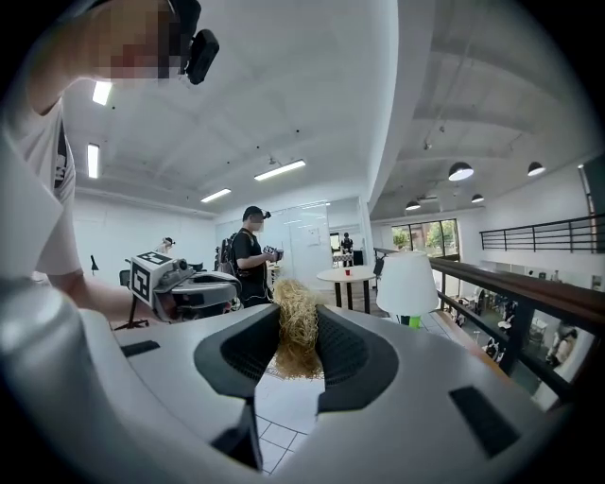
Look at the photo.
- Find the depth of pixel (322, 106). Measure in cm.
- 210.1 centimeters
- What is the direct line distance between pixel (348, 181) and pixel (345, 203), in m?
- 0.621 meters
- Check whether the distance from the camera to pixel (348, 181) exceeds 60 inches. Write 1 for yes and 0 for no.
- 1
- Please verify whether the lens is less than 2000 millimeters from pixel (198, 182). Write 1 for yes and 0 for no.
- 0
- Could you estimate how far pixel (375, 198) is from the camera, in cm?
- 298.2 centimeters
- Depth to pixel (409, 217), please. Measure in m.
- 4.866 meters
